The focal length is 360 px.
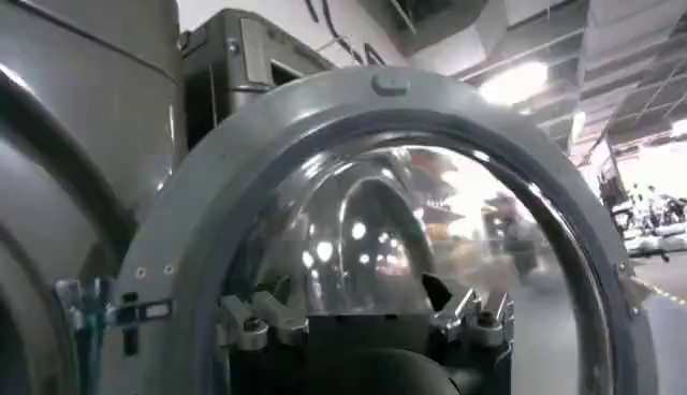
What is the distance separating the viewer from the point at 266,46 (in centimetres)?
54.3

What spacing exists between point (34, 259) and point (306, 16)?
255.0 cm

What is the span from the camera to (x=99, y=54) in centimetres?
33.4

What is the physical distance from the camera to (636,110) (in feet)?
22.493

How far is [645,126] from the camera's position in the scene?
22.152 feet

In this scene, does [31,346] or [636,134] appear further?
[636,134]

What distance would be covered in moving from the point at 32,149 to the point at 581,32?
7444mm

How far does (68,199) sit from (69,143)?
0.152ft

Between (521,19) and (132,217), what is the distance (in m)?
7.005

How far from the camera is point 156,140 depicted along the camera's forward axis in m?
0.365

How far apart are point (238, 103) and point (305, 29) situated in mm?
2160

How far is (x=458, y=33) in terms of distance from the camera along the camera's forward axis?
5.237m

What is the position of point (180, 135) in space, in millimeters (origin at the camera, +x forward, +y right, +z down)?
(397, -184, -75)

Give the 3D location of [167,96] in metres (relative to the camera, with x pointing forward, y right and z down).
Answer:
(0.392, -0.197, -0.118)

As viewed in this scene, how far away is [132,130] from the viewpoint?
0.345 meters

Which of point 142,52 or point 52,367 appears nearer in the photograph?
point 52,367

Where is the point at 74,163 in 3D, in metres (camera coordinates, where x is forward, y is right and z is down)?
(0.294, -0.226, -0.032)

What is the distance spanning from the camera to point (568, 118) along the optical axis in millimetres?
7339

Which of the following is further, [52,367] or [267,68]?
[267,68]

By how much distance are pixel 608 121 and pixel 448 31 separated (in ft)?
14.452

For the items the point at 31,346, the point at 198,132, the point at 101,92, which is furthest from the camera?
the point at 198,132

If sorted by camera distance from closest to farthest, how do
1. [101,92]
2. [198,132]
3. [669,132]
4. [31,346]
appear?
[31,346]
[101,92]
[198,132]
[669,132]

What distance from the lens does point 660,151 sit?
6.577 m
